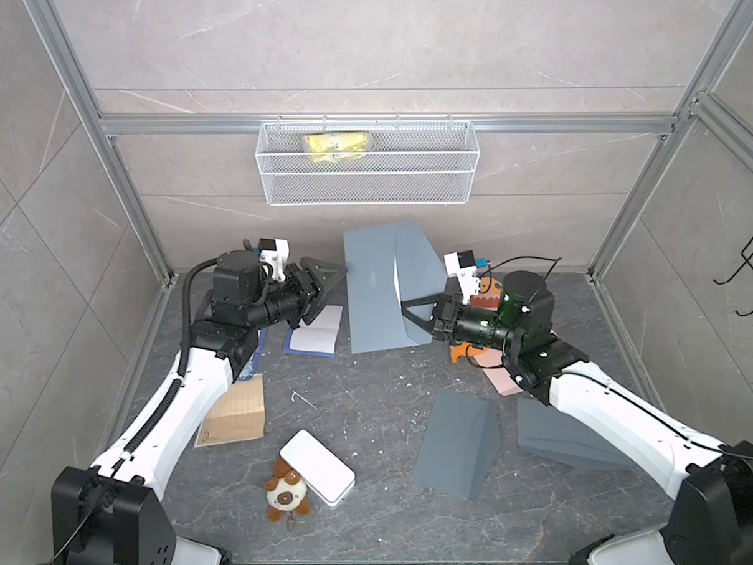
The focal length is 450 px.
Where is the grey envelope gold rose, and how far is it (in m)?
(458, 443), 0.919 m
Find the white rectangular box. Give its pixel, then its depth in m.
(321, 468), 0.842 m
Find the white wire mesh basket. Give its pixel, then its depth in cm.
(324, 162), 91.2 cm
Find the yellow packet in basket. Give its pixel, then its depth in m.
(327, 147), 0.850 m
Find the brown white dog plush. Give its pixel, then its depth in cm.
(287, 490), 82.8 cm
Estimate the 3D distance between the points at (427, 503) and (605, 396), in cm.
43.9
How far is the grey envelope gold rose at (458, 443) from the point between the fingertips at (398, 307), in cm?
35.5
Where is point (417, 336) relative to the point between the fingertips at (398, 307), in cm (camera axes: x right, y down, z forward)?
2.7, 4.6, -2.6
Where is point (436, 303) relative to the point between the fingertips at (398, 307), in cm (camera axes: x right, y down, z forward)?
5.6, -0.6, -3.8
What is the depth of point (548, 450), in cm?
90.5
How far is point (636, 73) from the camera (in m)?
0.885
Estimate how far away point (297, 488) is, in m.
0.835
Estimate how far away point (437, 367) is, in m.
1.043
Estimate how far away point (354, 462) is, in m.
0.900
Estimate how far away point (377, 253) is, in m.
0.776
